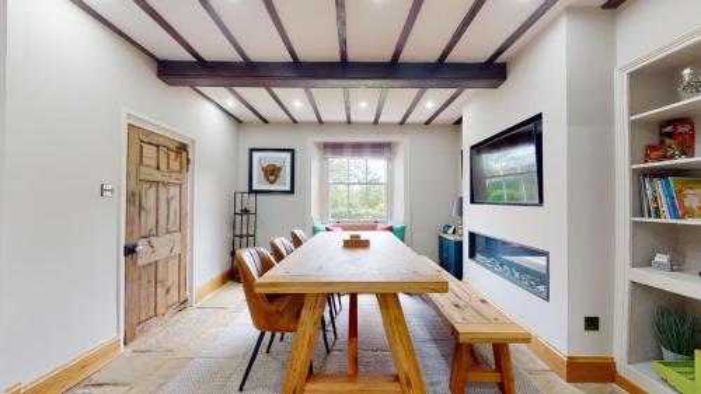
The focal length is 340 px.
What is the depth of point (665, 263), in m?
2.10
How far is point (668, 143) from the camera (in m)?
2.08
